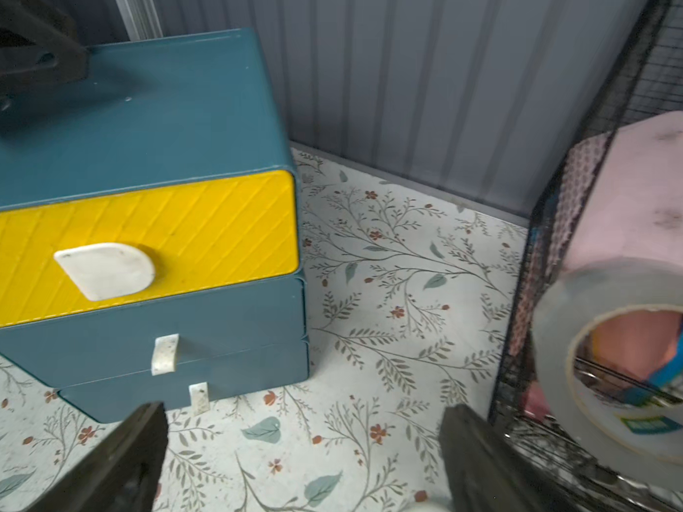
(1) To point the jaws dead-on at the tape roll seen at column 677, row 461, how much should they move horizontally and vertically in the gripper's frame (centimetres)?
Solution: Go 19.3 centimetres to the right and 9.0 centimetres down.
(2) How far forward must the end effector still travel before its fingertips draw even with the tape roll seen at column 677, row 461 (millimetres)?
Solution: 44 millimetres more.
